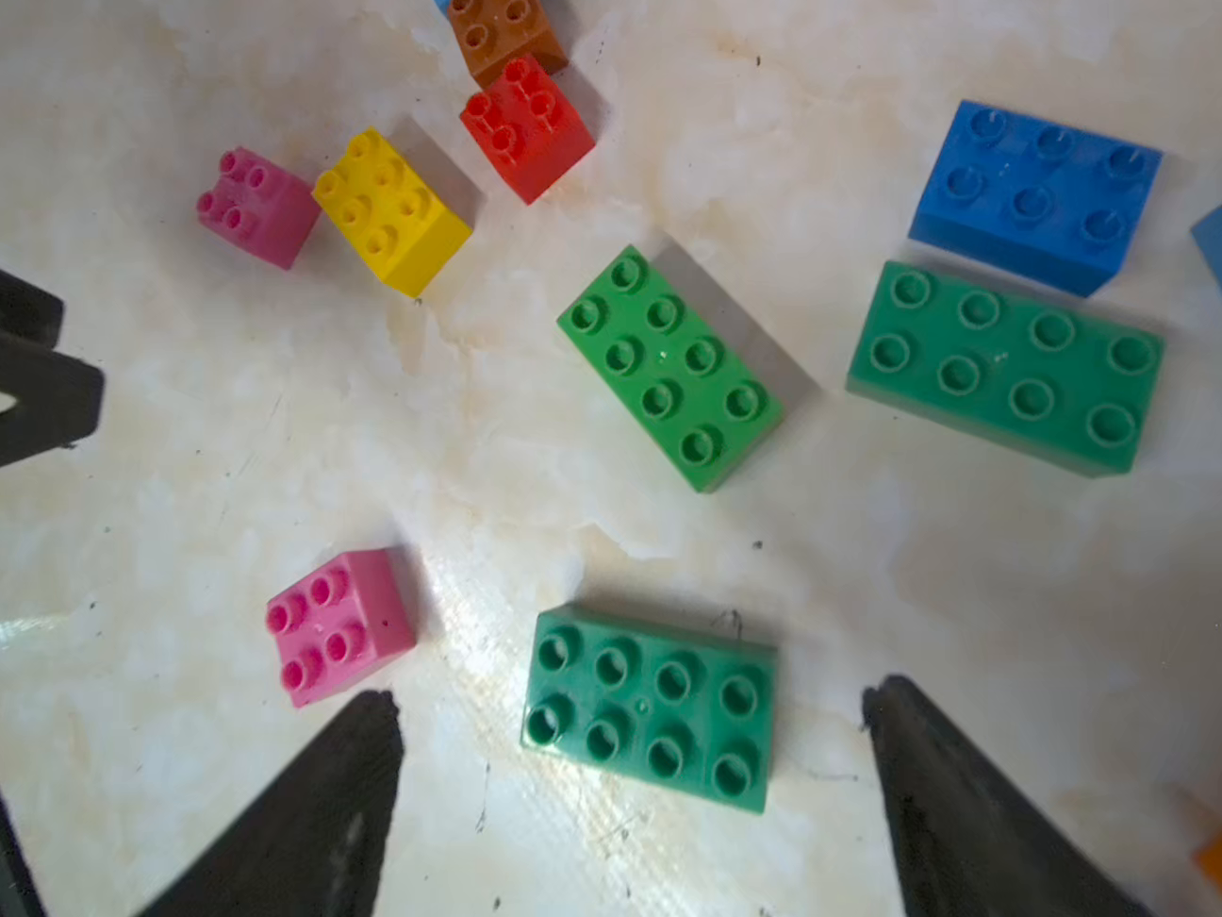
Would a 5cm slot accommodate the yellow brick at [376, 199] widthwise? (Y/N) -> Y.
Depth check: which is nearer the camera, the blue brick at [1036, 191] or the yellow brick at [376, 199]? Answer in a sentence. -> Of the yellow brick at [376, 199] and the blue brick at [1036, 191], the one nearer the lens is the blue brick.
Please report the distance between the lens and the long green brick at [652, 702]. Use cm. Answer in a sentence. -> The estimated depth of the long green brick at [652, 702] from the camera is 16.2cm.
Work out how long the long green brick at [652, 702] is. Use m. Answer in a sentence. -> The estimated length of the long green brick at [652, 702] is 0.064m.
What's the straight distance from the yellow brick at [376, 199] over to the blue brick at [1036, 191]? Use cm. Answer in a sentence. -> As the crow flies, the yellow brick at [376, 199] to the blue brick at [1036, 191] is 20.4cm.
